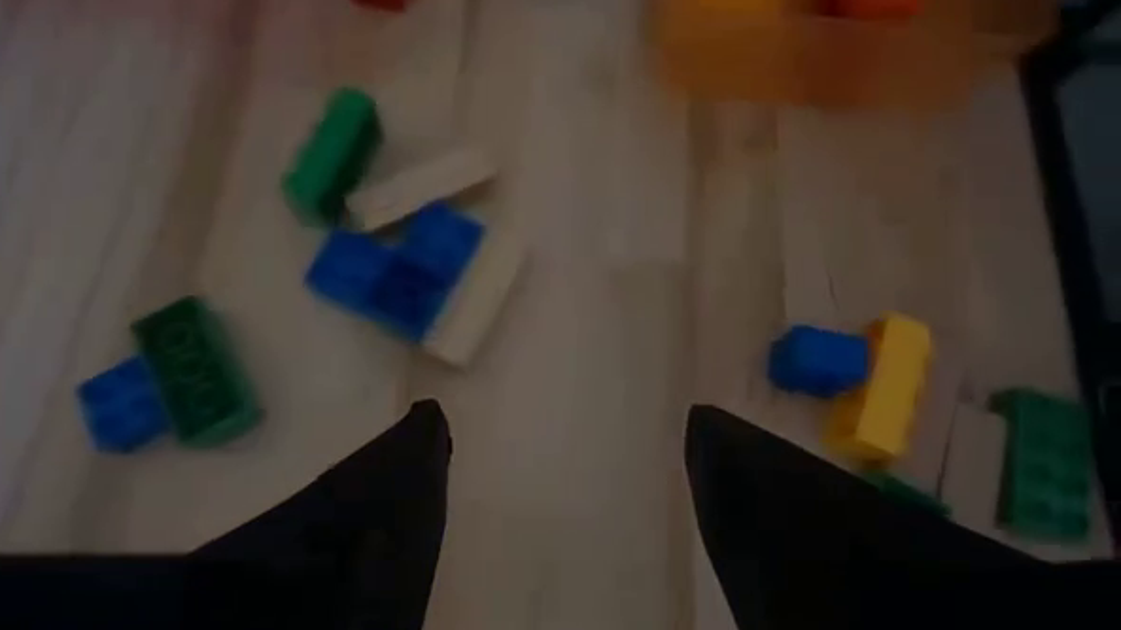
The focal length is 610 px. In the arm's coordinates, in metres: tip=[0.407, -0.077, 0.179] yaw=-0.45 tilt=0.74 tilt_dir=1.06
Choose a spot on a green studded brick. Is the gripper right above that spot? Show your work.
Green studded brick: pixel (1042, 507)
Spot straight below the gripper: (525, 524)
Error right in the picture ≈ 0.225 m
Error up in the picture ≈ 0.003 m
Picture right, in the arm's axes = (cos(yaw), sin(yaw)) = (cos(-0.45), sin(-0.45)) = (0.900, -0.435)
Picture up, in the arm's axes = (-sin(yaw), cos(yaw)) = (0.435, 0.900)
Move = error right × picture right + error up × picture up = 0.225 × (0.900, -0.435) + 0.003 × (0.435, 0.900) = (0.204, -0.095) m
New position = tip + move = (0.407, -0.077) + (0.204, -0.095) = (0.611, -0.172) m
Length of the move = √(0.204² + (-0.095)²) = 0.225 m
Lined up (within 0.02 m)? 0.225 ≥ 0.02, so no
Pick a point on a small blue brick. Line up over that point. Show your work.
Small blue brick: pixel (815, 356)
Spot straight below the gripper: (525, 524)
Error right in the picture ≈ 0.127 m
Error up in the picture ≈ 0.067 m
Picture right, in the arm's axes = (cos(yaw), sin(yaw)) = (cos(-0.45), sin(-0.45)) = (0.900, -0.435)
Picture up, in the arm's axes = (-sin(yaw), cos(yaw)) = (0.435, 0.900)
Move = error right × picture right + error up × picture up = 0.127 × (0.900, -0.435) + 0.067 × (0.435, 0.900) = (0.143, 0.005) m
New position = tip + move = (0.407, -0.077) + (0.143, 0.005) = (0.550, -0.072) m
Length of the move = √(0.143² + 0.005²) = 0.143 m
Lined up already (within 0.02 m)? 0.143 ≥ 0.02, so no
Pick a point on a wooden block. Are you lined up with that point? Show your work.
Wooden block: pixel (460, 171)
Spot straight below the gripper: (525, 524)
Error right in the picture ≈ -0.033 m
Error up in the picture ≈ 0.169 m
Picture right, in the arm's axes = (cos(yaw), sin(yaw)) = (cos(-0.45), sin(-0.45)) = (0.900, -0.435)
Picture up, in the arm's axes = (-sin(yaw), cos(yaw)) = (0.435, 0.900)
Move = error right × picture right + error up × picture up = -0.033 × (0.900, -0.435) + 0.169 × (0.435, 0.900) = (0.044, 0.166) m
New position = tip + move = (0.407, -0.077) + (0.044, 0.166) = (0.451, 0.089) m
Length of the move = √(0.044² + 0.166²) = 0.172 m
Lined up (within 0.02 m)? 0.172 ≥ 0.02, so no
